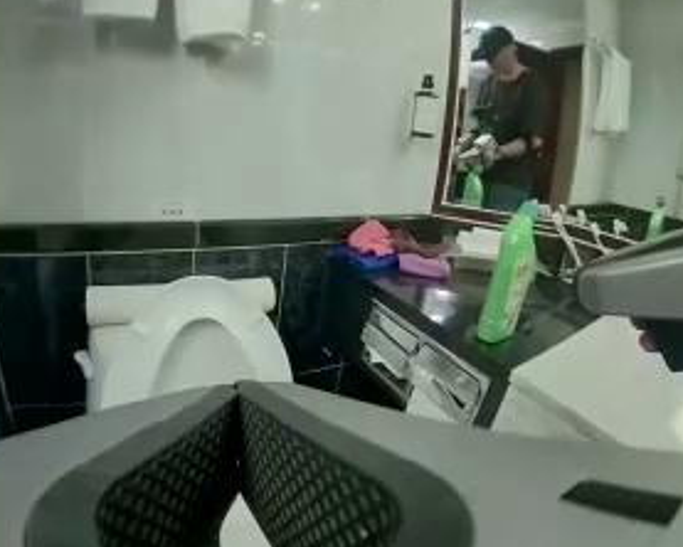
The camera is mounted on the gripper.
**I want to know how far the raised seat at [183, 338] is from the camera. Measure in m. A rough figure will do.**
The depth is 0.61 m.

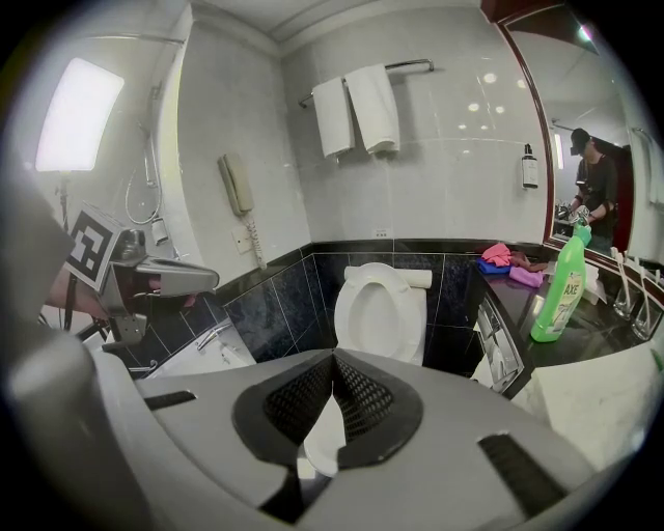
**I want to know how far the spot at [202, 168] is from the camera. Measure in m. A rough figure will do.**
The depth is 0.37 m.

